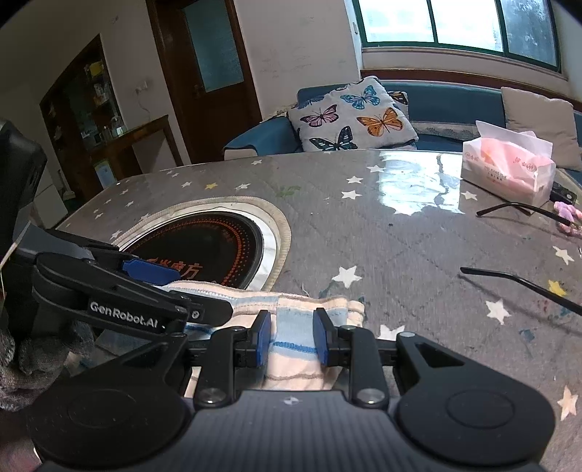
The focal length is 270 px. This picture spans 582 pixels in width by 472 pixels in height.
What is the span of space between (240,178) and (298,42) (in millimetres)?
1695

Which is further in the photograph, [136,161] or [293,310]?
[136,161]

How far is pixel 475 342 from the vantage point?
141 mm

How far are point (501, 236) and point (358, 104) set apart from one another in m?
1.348

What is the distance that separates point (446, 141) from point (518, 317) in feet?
5.275

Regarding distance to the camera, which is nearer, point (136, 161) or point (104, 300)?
point (104, 300)

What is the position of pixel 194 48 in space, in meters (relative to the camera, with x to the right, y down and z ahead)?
(-0.939, -1.965, 1.938)

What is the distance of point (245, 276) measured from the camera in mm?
253

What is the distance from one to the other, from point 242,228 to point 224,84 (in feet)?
8.207

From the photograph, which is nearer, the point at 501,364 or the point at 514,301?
the point at 501,364

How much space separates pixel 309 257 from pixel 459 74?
2.147m

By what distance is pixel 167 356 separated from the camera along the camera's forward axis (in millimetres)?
72

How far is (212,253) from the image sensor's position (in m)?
0.294

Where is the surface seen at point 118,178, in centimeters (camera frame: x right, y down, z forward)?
(-140.3, -59.2, 181.1)

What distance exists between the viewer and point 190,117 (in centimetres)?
222.2

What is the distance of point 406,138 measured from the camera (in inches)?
49.03

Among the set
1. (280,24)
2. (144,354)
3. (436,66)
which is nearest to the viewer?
(144,354)

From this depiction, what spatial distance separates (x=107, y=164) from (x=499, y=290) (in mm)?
5013

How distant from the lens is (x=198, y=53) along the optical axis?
6.497ft

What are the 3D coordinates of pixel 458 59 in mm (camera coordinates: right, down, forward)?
(1384, -1585, 1469)

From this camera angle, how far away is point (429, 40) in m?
1.590

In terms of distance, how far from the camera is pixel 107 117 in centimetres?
250.2

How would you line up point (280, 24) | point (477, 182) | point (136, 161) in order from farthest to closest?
point (136, 161) > point (280, 24) > point (477, 182)
